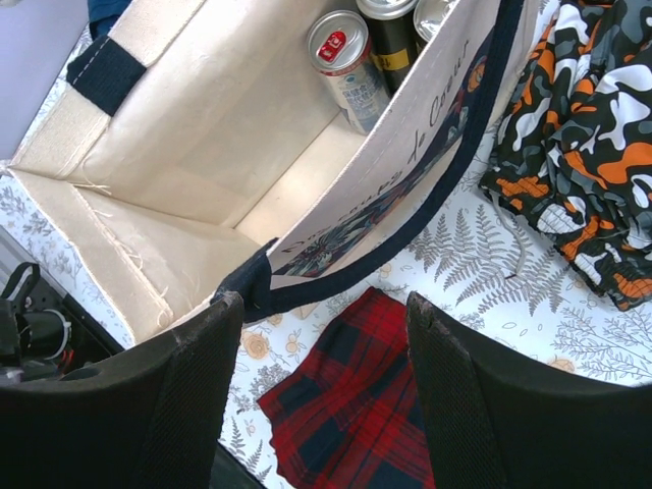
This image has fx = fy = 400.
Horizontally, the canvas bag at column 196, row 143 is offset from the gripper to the left.
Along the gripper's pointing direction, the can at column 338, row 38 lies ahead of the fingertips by 248 millimeters.
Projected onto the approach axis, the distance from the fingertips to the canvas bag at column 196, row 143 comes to 184 millimeters.
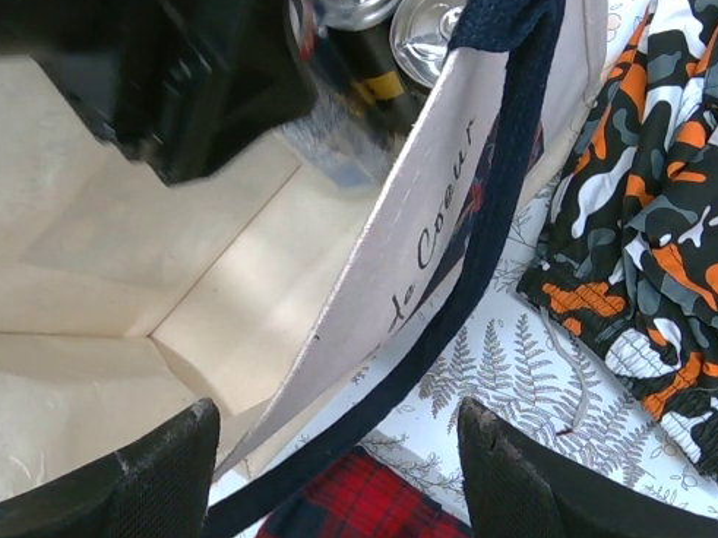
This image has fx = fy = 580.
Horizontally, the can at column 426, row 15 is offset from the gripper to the right.
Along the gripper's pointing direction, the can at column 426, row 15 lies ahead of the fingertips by 170 millimeters.
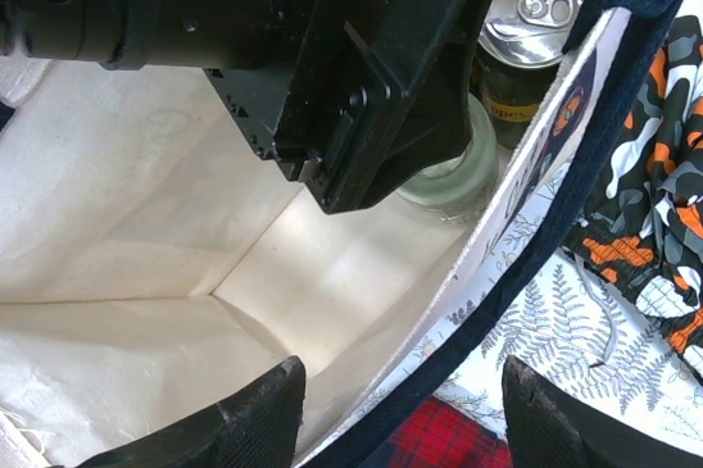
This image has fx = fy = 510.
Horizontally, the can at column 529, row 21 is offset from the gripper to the right.
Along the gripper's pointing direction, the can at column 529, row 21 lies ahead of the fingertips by 154 millimeters.
